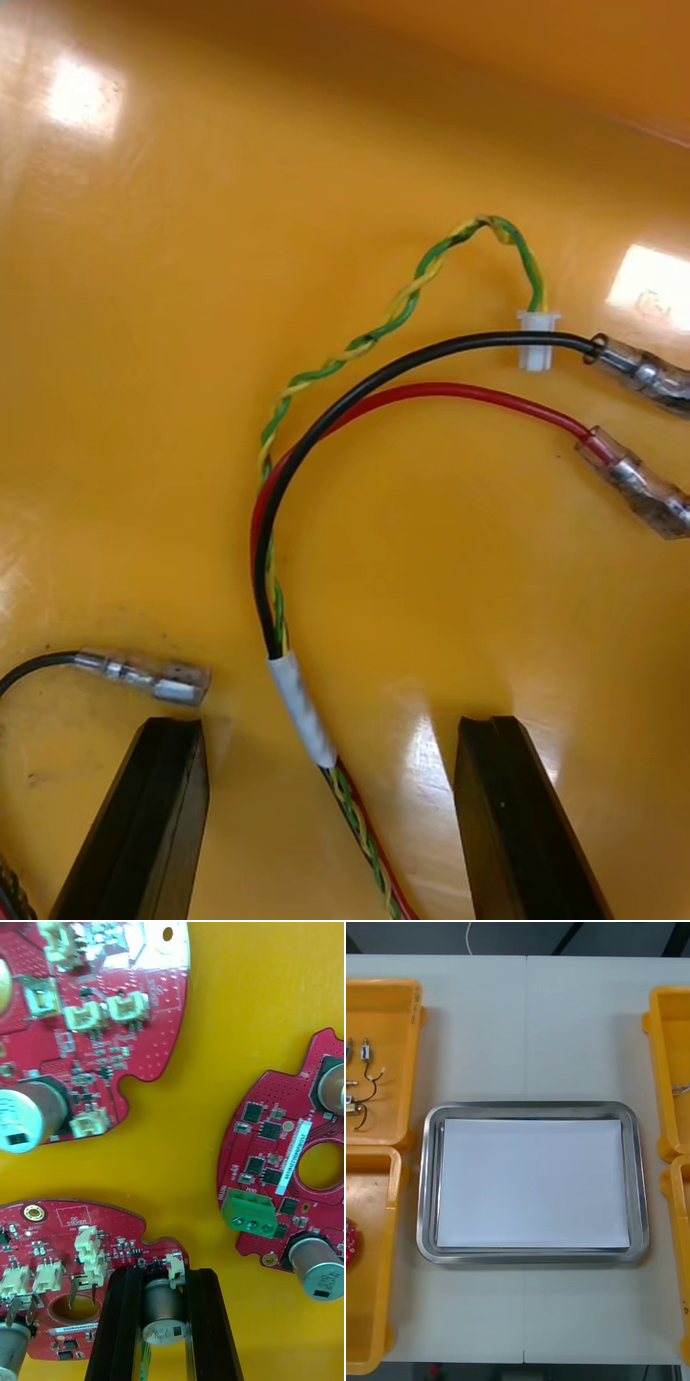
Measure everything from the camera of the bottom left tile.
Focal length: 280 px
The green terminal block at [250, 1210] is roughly 19mm across.
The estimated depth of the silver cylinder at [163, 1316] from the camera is 87mm.
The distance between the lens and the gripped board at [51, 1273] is 96mm.
